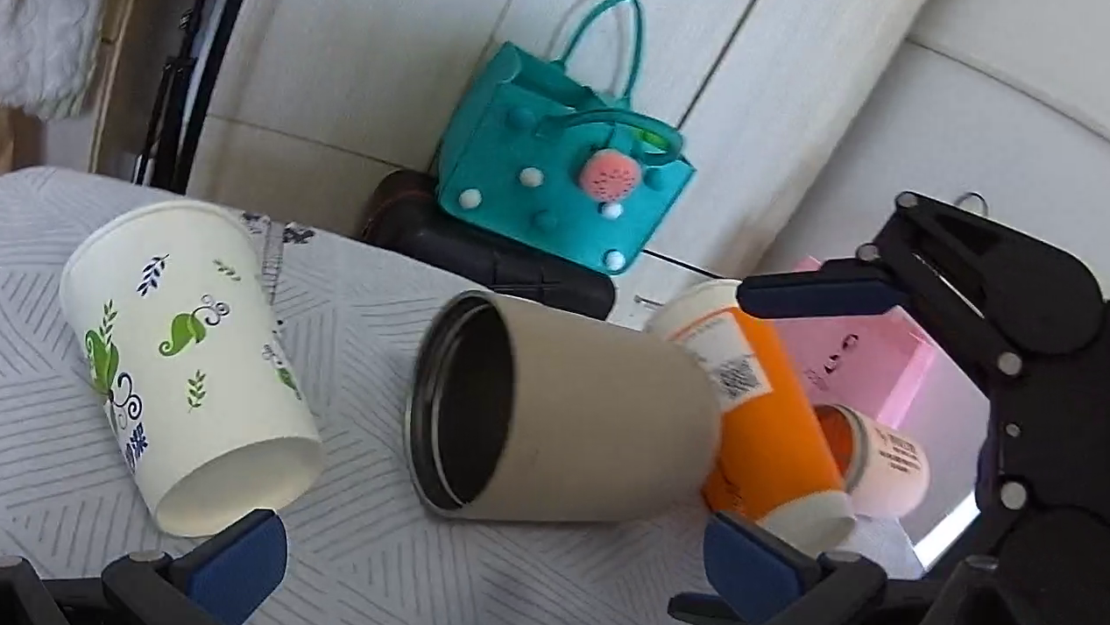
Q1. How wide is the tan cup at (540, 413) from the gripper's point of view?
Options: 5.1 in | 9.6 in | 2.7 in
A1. 2.7 in

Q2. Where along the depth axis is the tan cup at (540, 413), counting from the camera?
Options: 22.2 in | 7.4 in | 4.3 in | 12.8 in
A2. 7.4 in

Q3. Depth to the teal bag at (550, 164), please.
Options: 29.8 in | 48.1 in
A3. 29.8 in

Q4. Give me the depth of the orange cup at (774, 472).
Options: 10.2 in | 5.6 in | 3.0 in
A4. 10.2 in

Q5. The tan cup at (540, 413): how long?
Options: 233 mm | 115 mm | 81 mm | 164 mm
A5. 115 mm

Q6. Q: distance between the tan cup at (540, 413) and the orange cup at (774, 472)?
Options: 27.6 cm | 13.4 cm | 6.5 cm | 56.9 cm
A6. 13.4 cm

